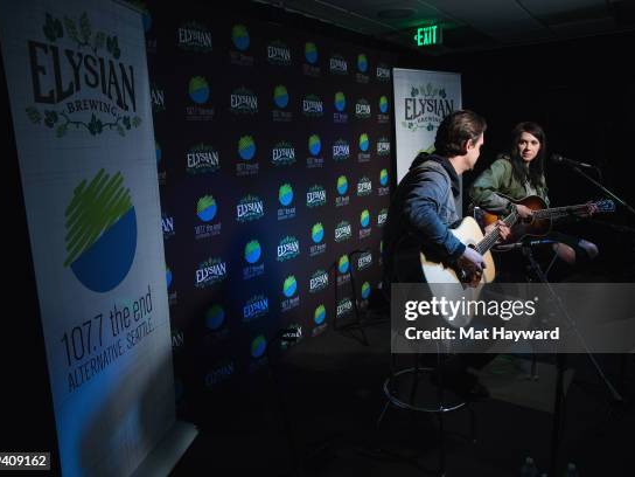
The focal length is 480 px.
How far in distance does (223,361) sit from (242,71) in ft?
6.40

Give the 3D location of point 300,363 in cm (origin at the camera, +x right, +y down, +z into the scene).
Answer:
(-13, 96, 373)

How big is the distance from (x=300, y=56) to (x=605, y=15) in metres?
2.99

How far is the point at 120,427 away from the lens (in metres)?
2.16

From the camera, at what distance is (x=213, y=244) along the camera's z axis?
10.2 feet

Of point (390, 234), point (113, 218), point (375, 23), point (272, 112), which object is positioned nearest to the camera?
point (113, 218)

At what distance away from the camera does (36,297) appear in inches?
65.5

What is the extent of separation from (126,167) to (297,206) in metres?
1.88

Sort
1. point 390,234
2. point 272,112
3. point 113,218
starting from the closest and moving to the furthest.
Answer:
1. point 113,218
2. point 390,234
3. point 272,112

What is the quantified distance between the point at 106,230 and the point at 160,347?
729 millimetres

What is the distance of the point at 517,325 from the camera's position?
3.94 metres

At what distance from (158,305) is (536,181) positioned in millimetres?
2886

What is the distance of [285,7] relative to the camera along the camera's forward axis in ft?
12.8

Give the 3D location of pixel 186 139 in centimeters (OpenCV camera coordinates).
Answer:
(-77, -58, 286)

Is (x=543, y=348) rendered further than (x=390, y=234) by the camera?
Yes

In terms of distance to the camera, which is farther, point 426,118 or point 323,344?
point 426,118

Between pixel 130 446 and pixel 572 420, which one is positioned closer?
pixel 130 446

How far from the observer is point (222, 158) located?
123 inches

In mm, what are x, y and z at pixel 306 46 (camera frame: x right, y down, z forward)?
(-88, -1535, 3852)

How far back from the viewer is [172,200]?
2800 millimetres

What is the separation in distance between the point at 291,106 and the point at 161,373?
2205 millimetres

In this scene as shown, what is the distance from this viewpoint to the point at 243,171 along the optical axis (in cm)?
331

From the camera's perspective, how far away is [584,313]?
4.31m
